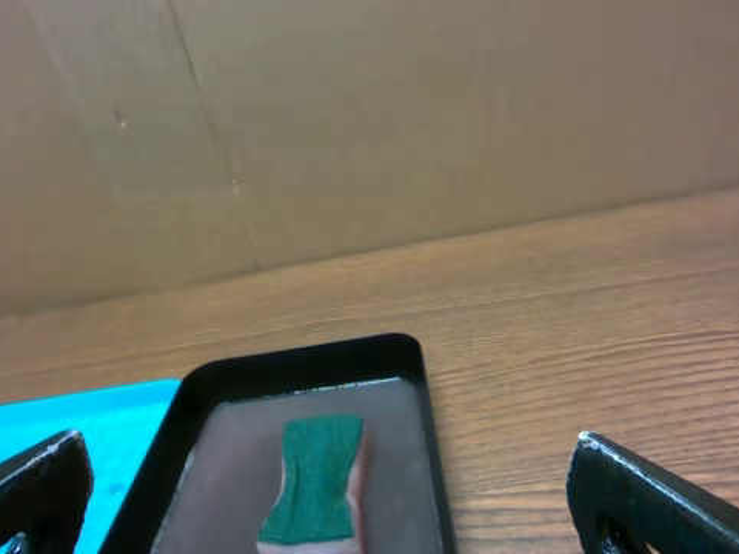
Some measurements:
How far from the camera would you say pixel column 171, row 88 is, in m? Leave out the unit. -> 0.534
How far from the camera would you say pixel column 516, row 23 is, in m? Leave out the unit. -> 0.514
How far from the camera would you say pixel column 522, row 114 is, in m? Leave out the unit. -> 0.560
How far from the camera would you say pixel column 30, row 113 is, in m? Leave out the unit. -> 0.541
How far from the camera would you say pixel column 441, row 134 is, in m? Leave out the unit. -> 0.569
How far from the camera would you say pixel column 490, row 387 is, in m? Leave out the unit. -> 0.378
